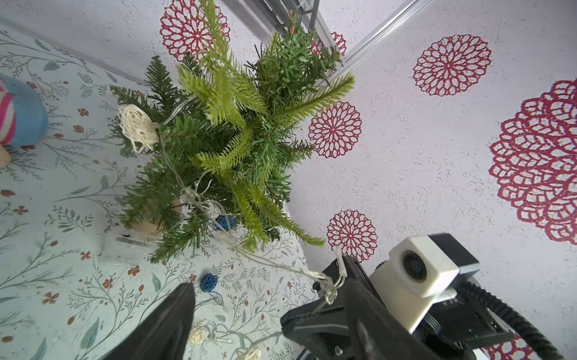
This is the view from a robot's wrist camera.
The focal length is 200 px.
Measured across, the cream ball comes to 2.6 centimeters.
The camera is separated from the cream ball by 18.3 centimeters.
